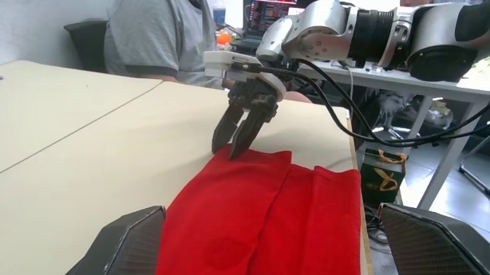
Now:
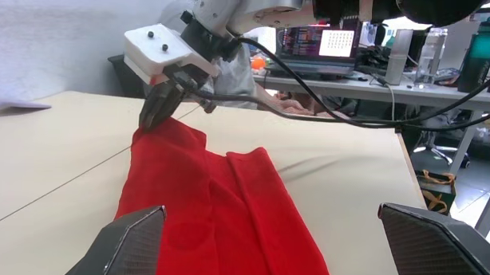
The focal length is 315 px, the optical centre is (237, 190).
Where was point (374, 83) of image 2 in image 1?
[335, 64]
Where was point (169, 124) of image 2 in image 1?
moved
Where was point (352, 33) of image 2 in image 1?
hidden
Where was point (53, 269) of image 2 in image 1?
[16, 246]
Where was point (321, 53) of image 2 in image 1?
hidden
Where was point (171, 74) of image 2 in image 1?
moved
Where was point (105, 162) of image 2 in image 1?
[65, 140]
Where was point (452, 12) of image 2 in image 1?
moved
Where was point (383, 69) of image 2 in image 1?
hidden
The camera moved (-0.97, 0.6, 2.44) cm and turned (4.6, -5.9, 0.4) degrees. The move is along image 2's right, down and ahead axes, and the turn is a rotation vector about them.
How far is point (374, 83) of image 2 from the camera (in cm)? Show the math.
Match in image 1: (335, 64)
Lens distortion: small
Without the rotation = (335, 64) rotated by (-4.6, 5.9, -0.4) degrees = (368, 88)
Parallax in x = 368 - 374 = -6 px, too small to triangulate
Depth by eye ~ 98.3 cm
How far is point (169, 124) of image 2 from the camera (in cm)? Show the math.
Match in image 1: it moved, so can't triangulate
Depth by eye ~ 37.7 cm
